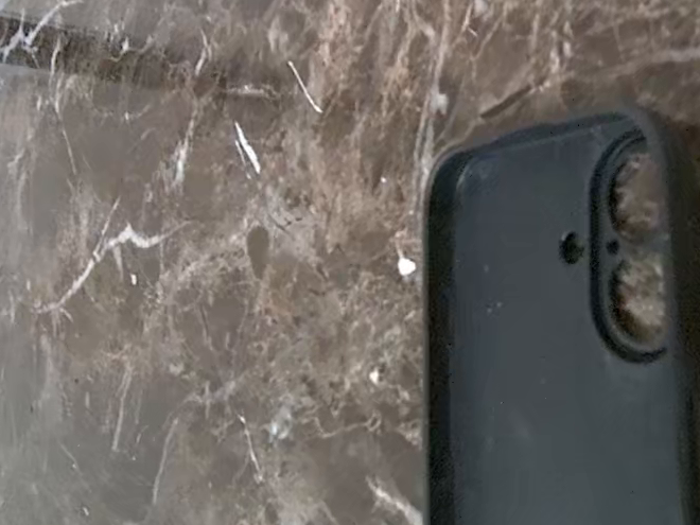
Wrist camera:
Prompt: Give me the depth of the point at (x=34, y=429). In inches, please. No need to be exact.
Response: I'd say 20in.

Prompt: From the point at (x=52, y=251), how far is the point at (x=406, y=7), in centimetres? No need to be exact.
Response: The distance is about 35cm.

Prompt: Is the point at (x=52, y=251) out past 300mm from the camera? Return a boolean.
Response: true

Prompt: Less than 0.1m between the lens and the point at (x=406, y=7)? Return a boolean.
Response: false

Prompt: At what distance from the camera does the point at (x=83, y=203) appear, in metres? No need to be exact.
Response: 0.45m, roughly.

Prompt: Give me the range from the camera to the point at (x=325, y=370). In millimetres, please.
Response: It's roughly 228mm from the lens.

